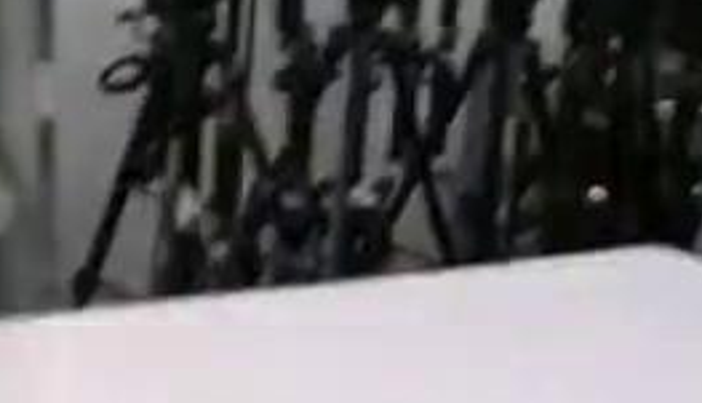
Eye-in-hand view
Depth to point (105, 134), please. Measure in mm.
It's roughly 1499 millimeters from the lens.
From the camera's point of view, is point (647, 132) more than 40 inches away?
Yes
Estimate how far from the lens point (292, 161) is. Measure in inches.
It's about 48.3 inches away.
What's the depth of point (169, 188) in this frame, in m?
I'd say 1.122 meters.
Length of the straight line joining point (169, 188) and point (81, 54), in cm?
Around 45.6 centimeters, point to point.
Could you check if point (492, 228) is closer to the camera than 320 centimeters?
Yes
